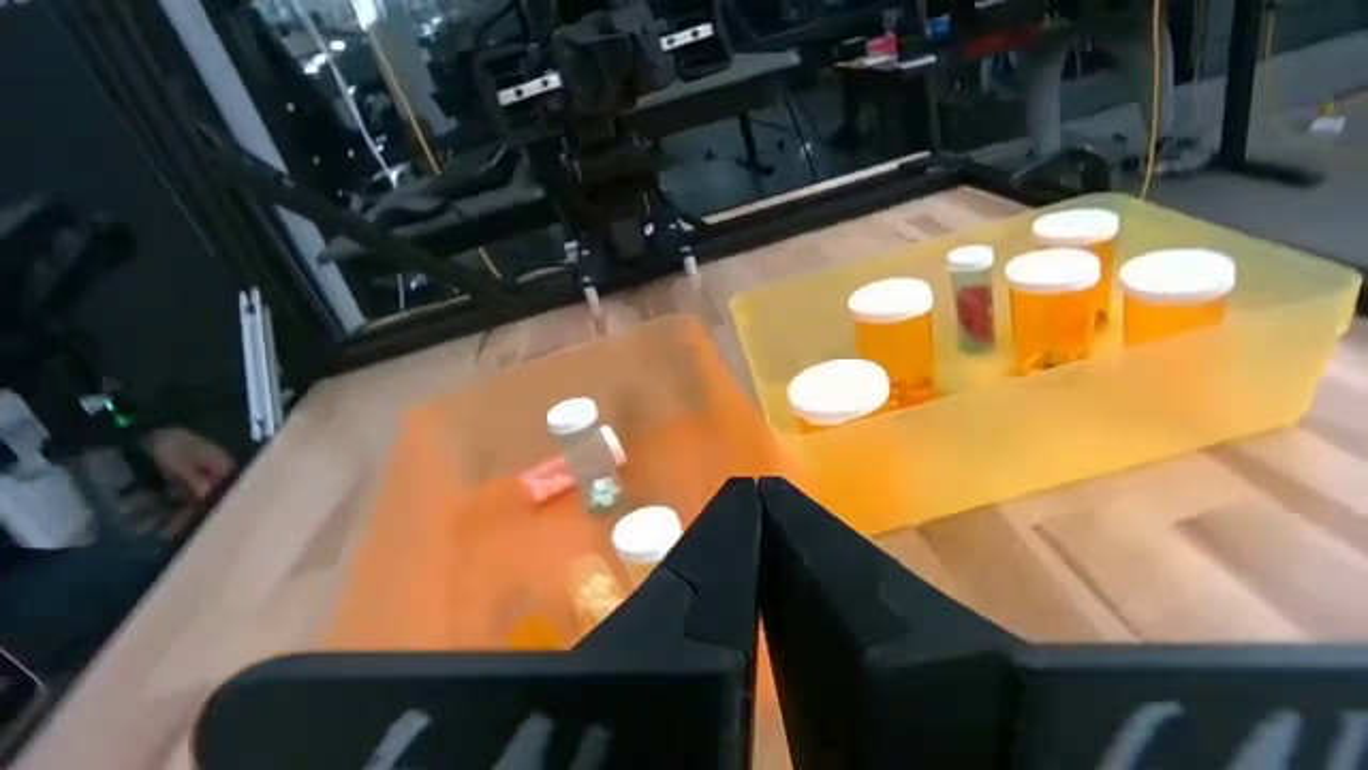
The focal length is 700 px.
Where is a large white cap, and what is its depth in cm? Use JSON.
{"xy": [890, 300], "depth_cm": 37.6}
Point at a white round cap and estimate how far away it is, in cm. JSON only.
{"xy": [838, 388], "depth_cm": 31.6}
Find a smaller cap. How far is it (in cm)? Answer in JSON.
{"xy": [1076, 225], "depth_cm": 39.5}
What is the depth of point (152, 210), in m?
0.64
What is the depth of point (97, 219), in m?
0.71
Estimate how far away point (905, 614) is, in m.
0.06
